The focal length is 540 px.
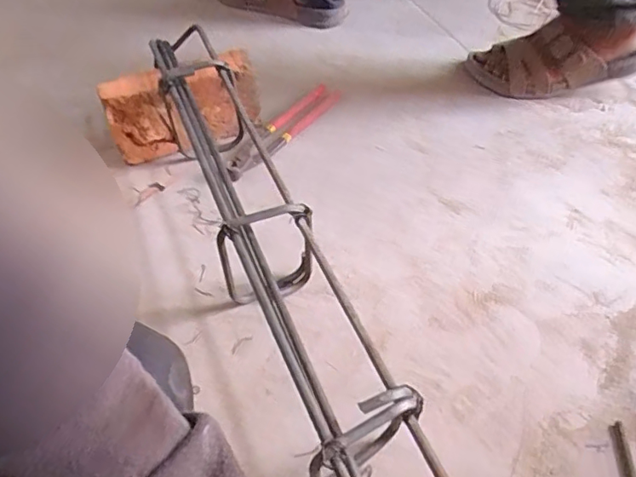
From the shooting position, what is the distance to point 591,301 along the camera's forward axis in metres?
0.552

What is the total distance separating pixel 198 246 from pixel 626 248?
0.483 m

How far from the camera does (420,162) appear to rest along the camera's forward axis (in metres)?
0.701

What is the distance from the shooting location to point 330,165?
71.9 cm

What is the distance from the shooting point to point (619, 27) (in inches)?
27.67

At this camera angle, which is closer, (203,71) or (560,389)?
(560,389)

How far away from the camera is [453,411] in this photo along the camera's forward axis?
1.599 ft

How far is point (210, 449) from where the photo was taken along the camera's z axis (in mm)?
260

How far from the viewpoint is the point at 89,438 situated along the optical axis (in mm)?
244

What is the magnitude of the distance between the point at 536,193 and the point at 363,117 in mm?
263

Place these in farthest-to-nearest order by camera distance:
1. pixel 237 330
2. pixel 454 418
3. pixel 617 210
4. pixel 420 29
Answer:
1. pixel 420 29
2. pixel 617 210
3. pixel 237 330
4. pixel 454 418

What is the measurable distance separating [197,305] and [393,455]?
0.812ft

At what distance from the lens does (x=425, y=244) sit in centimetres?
61.4

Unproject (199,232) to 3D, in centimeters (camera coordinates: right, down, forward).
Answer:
(-13.8, -0.7, 63.4)

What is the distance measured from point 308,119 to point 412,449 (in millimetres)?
465

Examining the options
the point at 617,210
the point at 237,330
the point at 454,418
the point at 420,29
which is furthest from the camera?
the point at 420,29

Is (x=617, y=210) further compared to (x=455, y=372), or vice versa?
(x=617, y=210)

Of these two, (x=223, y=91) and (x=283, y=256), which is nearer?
(x=283, y=256)

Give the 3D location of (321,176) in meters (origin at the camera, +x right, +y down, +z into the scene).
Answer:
(0.005, -0.082, 0.710)

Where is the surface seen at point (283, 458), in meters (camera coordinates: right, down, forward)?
(-0.030, 0.190, 0.469)

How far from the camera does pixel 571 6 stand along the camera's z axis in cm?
71.1

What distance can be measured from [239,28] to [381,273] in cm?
60.0

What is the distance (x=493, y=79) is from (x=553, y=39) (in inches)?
3.79
